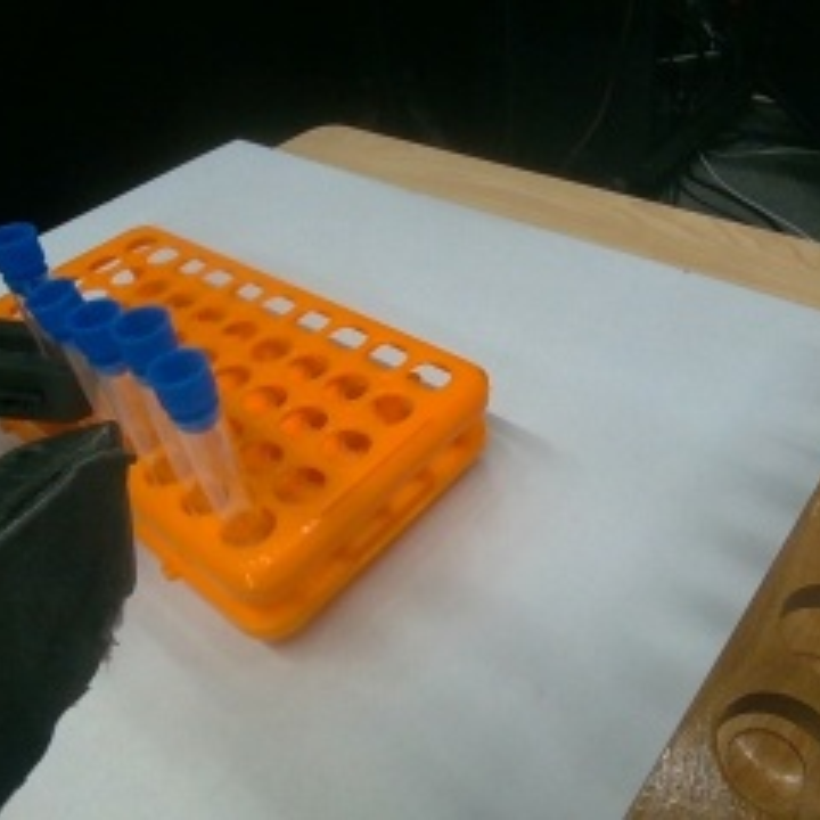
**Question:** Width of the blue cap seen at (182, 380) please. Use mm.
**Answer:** 14 mm

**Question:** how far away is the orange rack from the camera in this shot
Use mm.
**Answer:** 276 mm

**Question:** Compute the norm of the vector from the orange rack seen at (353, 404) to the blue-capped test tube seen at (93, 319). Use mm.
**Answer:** 95 mm

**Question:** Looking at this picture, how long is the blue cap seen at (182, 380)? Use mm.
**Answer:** 21 mm

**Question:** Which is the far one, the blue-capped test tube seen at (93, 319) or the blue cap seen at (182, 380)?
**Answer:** the blue-capped test tube

